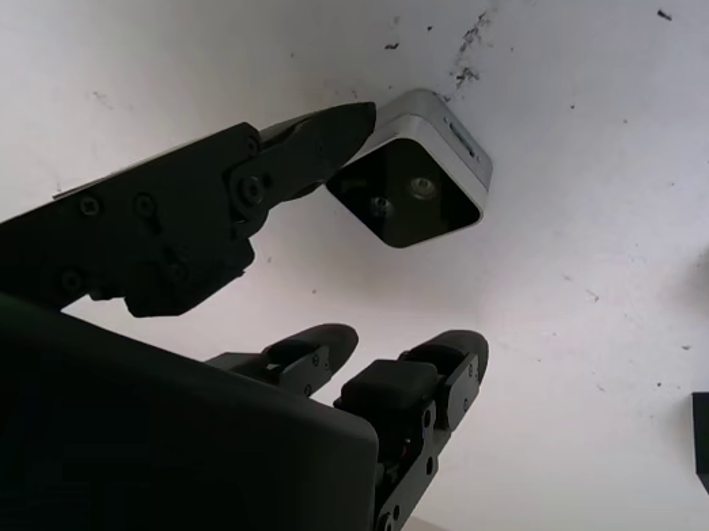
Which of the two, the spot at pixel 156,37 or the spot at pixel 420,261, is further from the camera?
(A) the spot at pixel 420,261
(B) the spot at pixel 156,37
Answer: (A) the spot at pixel 420,261
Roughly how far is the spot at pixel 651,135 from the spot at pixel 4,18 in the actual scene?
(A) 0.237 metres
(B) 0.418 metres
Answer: (A) 0.237 metres
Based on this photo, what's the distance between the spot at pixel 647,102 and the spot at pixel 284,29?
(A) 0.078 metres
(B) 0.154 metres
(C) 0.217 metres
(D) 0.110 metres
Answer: (D) 0.110 metres
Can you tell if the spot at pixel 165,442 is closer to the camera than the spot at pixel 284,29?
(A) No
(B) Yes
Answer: (B) Yes
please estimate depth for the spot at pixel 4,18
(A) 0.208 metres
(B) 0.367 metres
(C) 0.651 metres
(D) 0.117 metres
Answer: (A) 0.208 metres
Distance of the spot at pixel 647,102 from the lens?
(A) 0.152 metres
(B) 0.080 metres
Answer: (A) 0.152 metres
